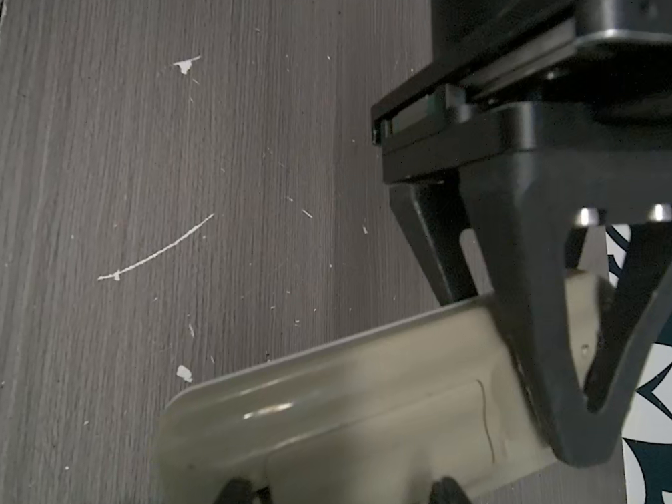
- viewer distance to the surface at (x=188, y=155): 0.300 m
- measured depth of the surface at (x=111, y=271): 0.265 m
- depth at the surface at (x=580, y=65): 0.083 m
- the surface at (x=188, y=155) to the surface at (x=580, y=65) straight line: 0.262 m
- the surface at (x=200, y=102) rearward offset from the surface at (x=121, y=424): 0.051 m
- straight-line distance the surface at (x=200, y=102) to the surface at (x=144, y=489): 0.229 m
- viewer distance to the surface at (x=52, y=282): 0.248 m
